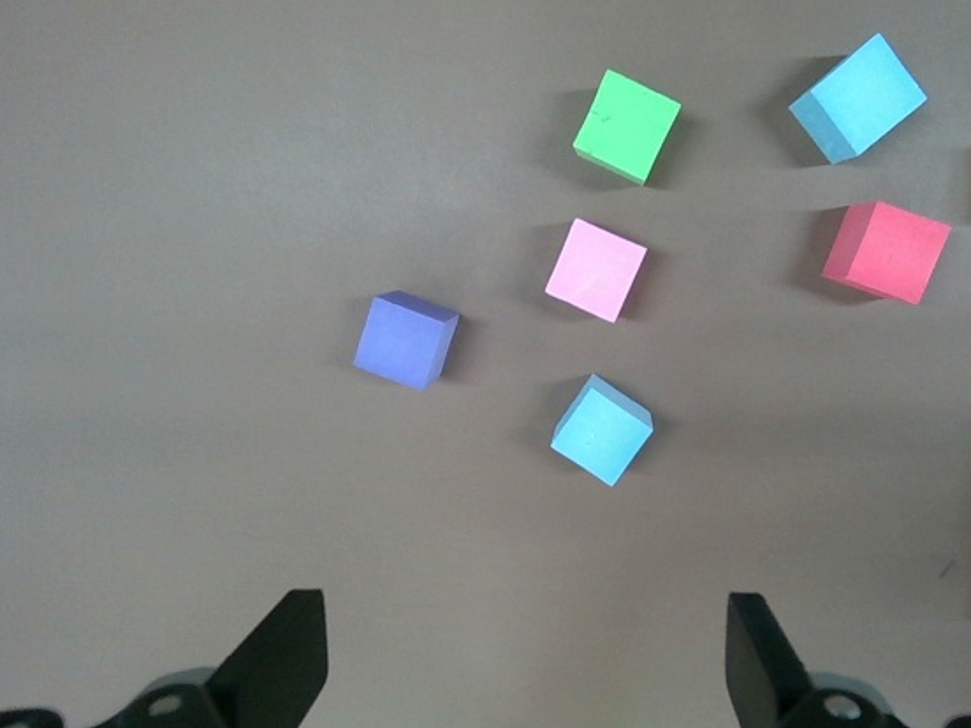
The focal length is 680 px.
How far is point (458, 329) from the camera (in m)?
0.60
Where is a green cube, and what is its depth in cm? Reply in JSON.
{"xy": [627, 125], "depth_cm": 49.8}
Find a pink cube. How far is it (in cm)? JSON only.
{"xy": [885, 254], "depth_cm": 50.8}
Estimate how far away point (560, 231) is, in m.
0.58
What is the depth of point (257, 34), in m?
0.56
